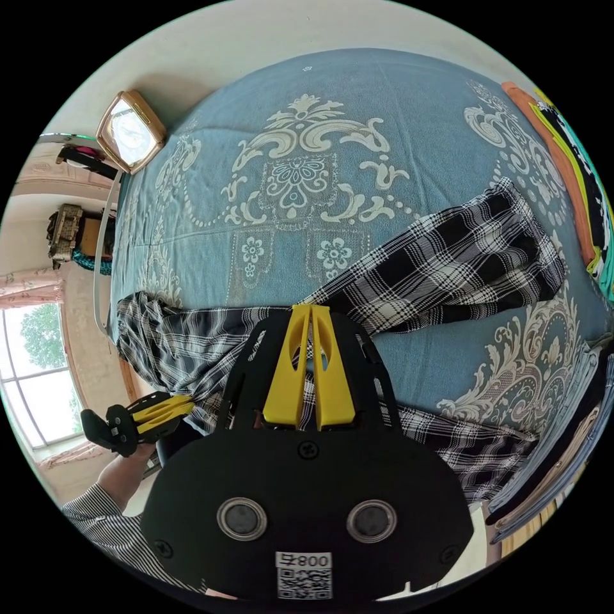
What is the Euclidean distance between point column 152, row 318 and point column 275, row 268?
[A] 0.27 m
[B] 0.43 m
-> [B] 0.43 m
Which lies at the greater depth: point column 408, row 260 or point column 152, row 318?
[A] point column 152, row 318
[B] point column 408, row 260
-> [A] point column 152, row 318
If I'm looking through this camera, how far away is point column 275, row 268?
[A] 0.27 m
[B] 0.13 m
-> [A] 0.27 m
Range to point column 274, row 245?
[A] 0.50 m
[B] 0.95 m
[C] 0.27 m
[D] 0.14 m
-> [C] 0.27 m
What's the range from the camera to point column 421, row 353?
[A] 0.04 m
[B] 0.06 m
[C] 0.20 m
[D] 0.11 m
-> [C] 0.20 m
what is distance of point column 272, row 288 to the camera
[A] 0.27 m
[B] 0.54 m
[C] 0.14 m
[D] 0.07 m
-> [A] 0.27 m
Range to point column 278, row 255?
[A] 0.13 m
[B] 1.11 m
[C] 0.27 m
[D] 0.54 m
-> [C] 0.27 m
